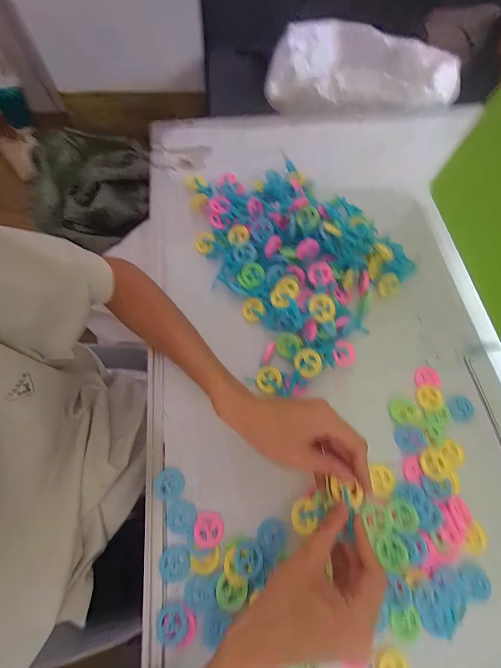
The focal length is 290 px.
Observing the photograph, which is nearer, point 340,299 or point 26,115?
point 340,299

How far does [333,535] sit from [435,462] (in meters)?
0.158

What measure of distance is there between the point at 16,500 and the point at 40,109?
66.18 inches

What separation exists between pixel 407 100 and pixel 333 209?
13.08 inches

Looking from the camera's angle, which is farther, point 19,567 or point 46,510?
point 46,510

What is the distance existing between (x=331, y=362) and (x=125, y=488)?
29.8 cm

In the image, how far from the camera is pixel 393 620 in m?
0.277

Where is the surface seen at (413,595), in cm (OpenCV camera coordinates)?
(15.6, 25.0, 28.1)

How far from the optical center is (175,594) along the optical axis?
11.11 inches

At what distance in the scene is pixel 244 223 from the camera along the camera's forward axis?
41.3cm

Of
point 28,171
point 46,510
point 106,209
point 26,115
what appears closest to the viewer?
point 46,510

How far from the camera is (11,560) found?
27.5cm

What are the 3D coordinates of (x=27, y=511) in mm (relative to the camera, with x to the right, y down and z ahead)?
(-226, 180, 298)

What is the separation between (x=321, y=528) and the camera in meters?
0.256

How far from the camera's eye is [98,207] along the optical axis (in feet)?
2.653

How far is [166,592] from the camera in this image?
28.3 cm

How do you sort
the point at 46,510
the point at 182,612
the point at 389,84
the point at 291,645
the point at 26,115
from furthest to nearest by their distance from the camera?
the point at 26,115, the point at 389,84, the point at 46,510, the point at 182,612, the point at 291,645

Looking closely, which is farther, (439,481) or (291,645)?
(439,481)

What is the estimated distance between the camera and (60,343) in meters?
0.312

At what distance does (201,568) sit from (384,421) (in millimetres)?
312

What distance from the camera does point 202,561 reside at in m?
0.292

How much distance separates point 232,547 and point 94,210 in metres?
0.863

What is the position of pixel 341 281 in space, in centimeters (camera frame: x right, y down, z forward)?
(11.9, -6.9, 38.5)
